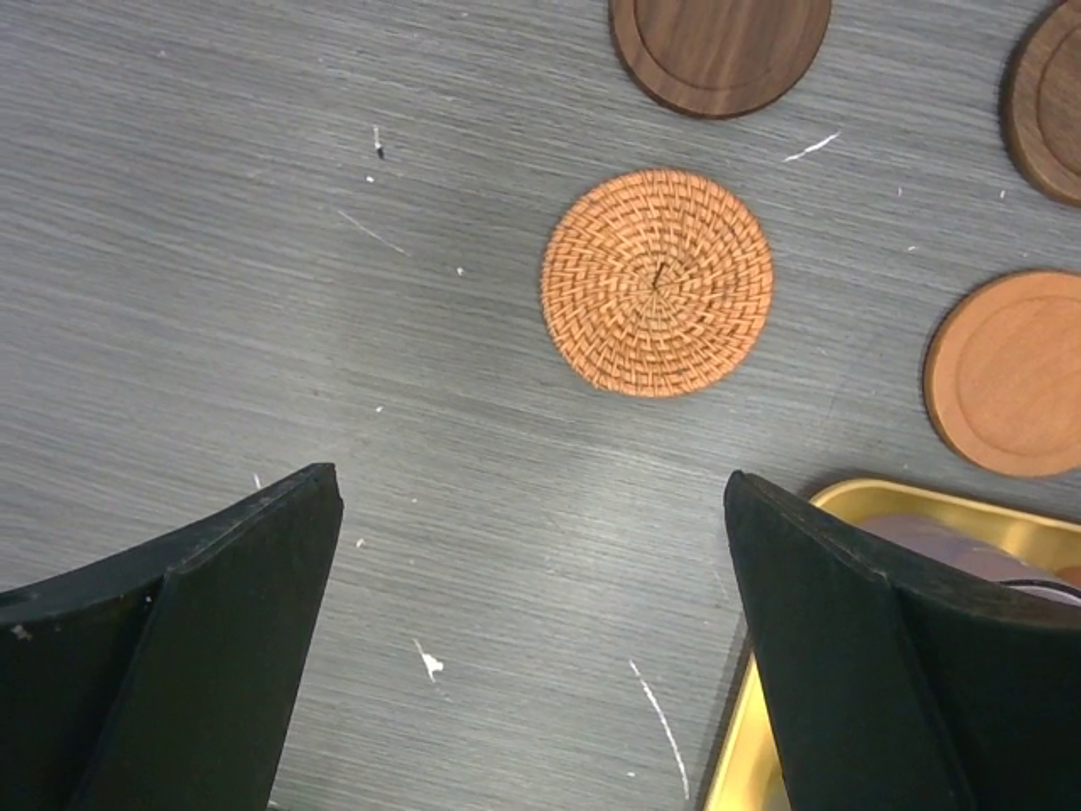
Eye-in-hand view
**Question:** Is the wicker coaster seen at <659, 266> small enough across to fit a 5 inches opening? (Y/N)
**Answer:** Y

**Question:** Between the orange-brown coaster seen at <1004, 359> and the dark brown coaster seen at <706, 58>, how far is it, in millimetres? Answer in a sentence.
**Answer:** The dark brown coaster seen at <706, 58> and the orange-brown coaster seen at <1004, 359> sit about 180 millimetres from each other.

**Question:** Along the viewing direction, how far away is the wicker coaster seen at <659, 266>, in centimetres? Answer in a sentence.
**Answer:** Seen from the camera, the wicker coaster seen at <659, 266> lies at a depth of 28.3 centimetres.

